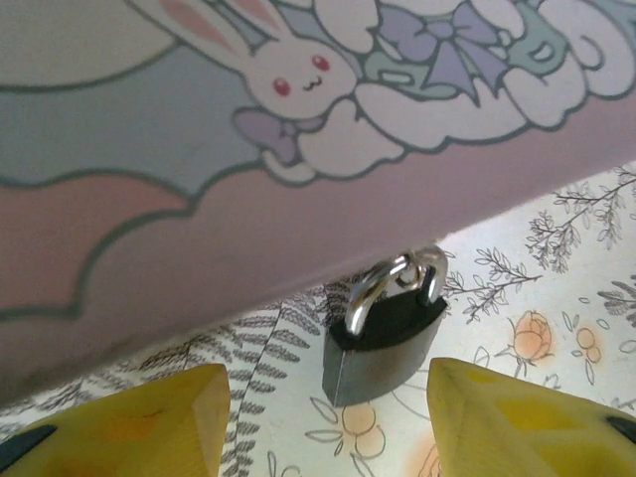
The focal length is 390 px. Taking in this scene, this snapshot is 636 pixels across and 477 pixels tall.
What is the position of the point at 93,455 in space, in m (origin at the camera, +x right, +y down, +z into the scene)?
(-0.034, 0.032, 0.057)

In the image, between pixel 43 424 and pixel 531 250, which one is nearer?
pixel 43 424

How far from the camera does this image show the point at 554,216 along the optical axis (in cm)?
15.7

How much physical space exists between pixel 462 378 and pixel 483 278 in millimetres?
71

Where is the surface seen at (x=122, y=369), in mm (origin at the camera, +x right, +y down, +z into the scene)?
(-50, 33, 97)

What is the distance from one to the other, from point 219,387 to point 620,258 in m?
0.17

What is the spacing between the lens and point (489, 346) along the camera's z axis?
0.435 ft

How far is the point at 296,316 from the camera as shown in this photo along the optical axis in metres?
0.11

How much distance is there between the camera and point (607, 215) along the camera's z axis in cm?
16.8

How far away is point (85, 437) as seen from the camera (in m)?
0.06

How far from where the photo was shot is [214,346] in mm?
105

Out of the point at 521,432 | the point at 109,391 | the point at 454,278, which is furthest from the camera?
the point at 454,278

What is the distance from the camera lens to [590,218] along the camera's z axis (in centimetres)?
16.4

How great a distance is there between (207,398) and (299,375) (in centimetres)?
3.7

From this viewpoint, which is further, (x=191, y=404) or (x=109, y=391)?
(x=109, y=391)

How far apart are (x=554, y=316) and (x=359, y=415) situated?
86 millimetres

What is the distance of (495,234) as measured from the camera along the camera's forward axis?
0.476 feet

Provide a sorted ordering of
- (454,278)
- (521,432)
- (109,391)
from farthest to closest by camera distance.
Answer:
(454,278) → (109,391) → (521,432)

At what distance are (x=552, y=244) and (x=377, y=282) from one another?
0.346 ft

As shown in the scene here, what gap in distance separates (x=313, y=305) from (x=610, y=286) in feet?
0.42

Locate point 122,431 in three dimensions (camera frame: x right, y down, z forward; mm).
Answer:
(-34, 33, 65)

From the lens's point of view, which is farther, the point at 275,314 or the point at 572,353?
the point at 572,353

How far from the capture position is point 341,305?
119 millimetres
